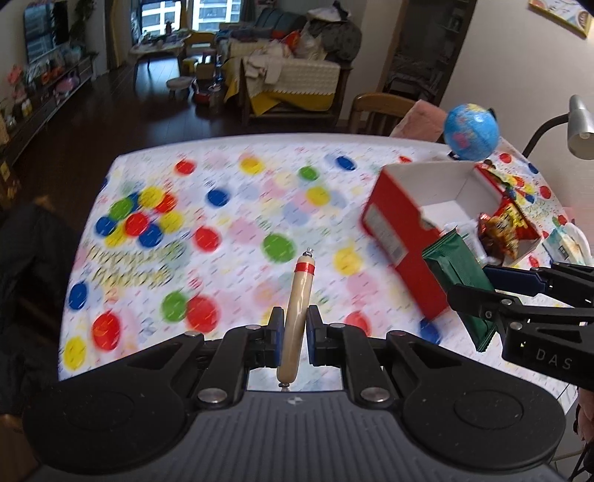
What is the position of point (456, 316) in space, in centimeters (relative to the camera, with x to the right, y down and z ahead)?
(24.5, 10.5, 36.0)

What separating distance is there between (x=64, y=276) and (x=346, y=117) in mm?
2293

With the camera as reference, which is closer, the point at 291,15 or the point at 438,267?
the point at 438,267

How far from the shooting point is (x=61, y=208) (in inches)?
49.91

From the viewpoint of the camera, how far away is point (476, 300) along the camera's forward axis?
0.468 feet

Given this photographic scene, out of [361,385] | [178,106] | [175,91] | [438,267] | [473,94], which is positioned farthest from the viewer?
[175,91]

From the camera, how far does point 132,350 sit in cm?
26.6

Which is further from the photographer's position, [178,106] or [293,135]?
[178,106]

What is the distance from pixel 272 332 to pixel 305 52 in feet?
7.300

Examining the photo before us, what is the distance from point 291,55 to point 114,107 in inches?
73.31

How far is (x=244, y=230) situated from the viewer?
1.330 ft

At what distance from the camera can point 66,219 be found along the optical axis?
1.231 m

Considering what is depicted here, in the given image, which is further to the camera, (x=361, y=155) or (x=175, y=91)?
(x=175, y=91)

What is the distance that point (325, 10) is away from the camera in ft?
5.094

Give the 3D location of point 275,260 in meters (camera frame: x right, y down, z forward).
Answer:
(-0.026, 0.018, 0.379)

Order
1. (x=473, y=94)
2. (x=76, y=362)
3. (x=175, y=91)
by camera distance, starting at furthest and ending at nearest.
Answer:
(x=175, y=91) → (x=473, y=94) → (x=76, y=362)

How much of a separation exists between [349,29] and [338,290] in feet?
6.853

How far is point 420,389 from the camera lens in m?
0.057

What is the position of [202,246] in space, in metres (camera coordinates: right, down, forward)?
(-0.128, -0.001, 0.374)

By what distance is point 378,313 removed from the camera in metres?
0.348

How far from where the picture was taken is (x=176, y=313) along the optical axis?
0.308 metres

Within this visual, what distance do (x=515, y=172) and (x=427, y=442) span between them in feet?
3.189

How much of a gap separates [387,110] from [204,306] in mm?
943
